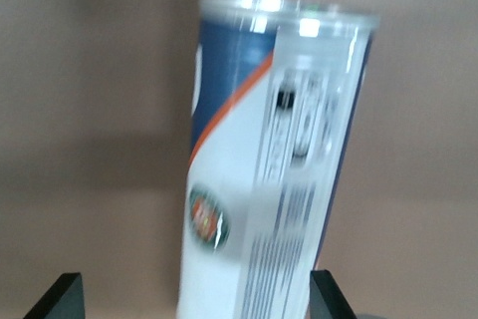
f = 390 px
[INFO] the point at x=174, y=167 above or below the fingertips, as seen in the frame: above
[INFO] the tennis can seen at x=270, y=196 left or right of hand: right
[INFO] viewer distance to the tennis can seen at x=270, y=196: 160 millimeters
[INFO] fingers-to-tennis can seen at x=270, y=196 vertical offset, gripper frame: 35 millimeters up
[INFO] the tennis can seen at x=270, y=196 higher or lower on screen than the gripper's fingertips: higher
